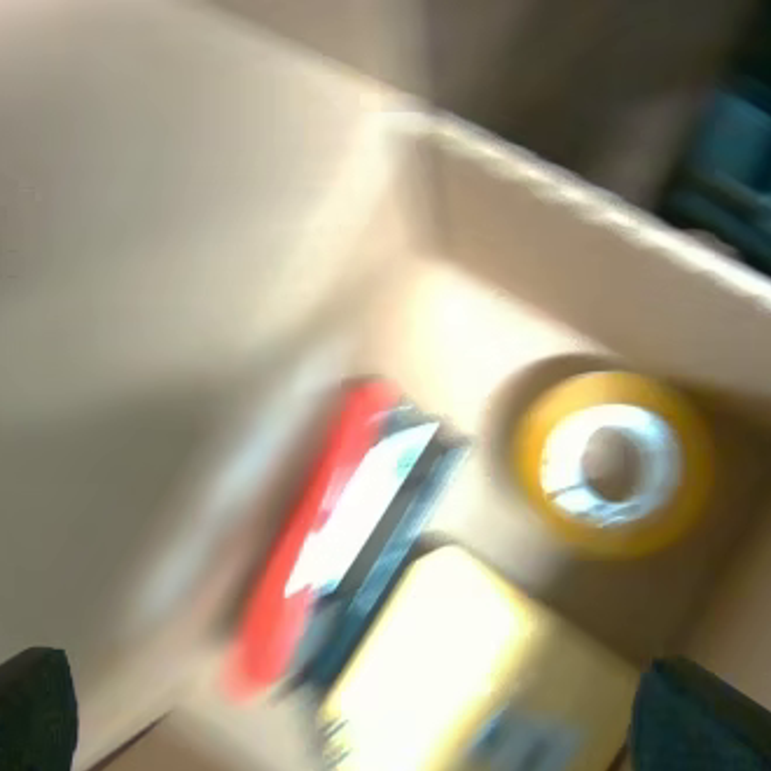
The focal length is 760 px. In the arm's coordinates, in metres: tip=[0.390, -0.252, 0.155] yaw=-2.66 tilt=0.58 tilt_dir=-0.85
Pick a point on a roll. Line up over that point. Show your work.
Roll: at (610, 461)
Where the gripper would land: (416, 577)
Gap right in the image ≈ 0.062 m
Gap up in the image ≈ 0.037 m
Image right, in the arm's axes = (cos(yaw), sin(yaw)) = (cos(-2.66), sin(-2.66)) = (-0.886, -0.463)
Image up, in the arm's axes = (-sin(yaw), cos(yaw)) = (0.463, -0.886)
Move = gap right * image right + gap up * image up = 0.062 * (-0.886, -0.463) + 0.037 * (0.463, -0.886) = (-0.038, -0.061) m
Target = tip + move = (0.390, -0.252) + (-0.038, -0.061) = (0.352, -0.313) m
Length of the move = sqrt((-0.038)^2 + (-0.061)^2) = 0.072 m
Lined up before the move (within 0.02 m)? 0.072 >= 0.02, so no
